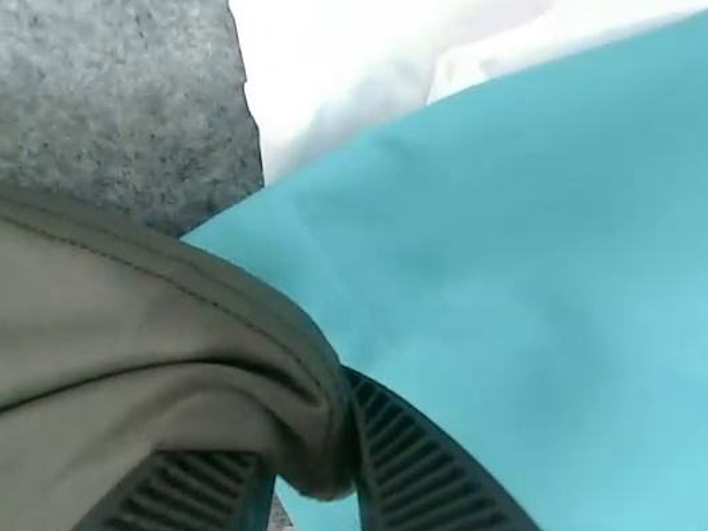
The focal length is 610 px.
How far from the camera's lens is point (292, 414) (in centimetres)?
10.9

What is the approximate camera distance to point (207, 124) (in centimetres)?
15.9

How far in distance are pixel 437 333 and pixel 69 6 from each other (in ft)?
0.396

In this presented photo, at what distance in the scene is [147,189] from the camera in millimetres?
164

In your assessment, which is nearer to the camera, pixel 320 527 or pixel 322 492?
pixel 322 492

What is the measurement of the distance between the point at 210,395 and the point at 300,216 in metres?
0.050

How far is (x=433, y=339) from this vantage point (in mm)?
151

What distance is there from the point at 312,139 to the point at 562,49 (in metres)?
0.063

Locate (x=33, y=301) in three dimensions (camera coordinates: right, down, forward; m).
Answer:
(-0.062, 0.007, 0.118)

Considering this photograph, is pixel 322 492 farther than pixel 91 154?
No

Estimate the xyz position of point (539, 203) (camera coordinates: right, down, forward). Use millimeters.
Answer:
(44, -15, 146)

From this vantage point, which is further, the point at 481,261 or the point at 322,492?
the point at 481,261

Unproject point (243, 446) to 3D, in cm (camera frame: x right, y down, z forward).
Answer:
(-1.9, 3.1, 10.3)

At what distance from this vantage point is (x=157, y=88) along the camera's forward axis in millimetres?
157

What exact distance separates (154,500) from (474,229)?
9.3 centimetres

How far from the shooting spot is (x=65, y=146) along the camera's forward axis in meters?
0.161

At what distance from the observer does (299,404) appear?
108mm

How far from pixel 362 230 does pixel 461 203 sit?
0.024m

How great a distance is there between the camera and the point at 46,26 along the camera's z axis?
152 mm

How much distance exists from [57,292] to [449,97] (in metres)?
0.093

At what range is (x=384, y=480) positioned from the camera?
0.095 meters
